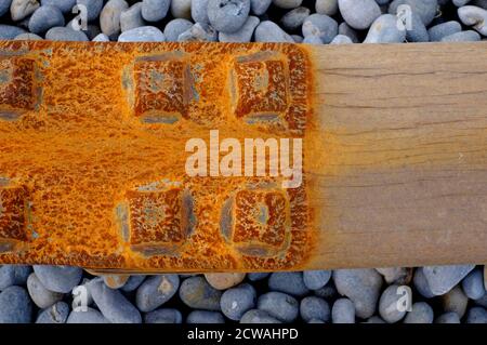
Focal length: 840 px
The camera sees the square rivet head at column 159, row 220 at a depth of 769 mm.
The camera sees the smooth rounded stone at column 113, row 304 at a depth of 994 mm.
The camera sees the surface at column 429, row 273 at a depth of 992 mm.
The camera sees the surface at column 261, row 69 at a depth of 781 mm.
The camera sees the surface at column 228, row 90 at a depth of 793 mm.
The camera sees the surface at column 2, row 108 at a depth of 783 mm.
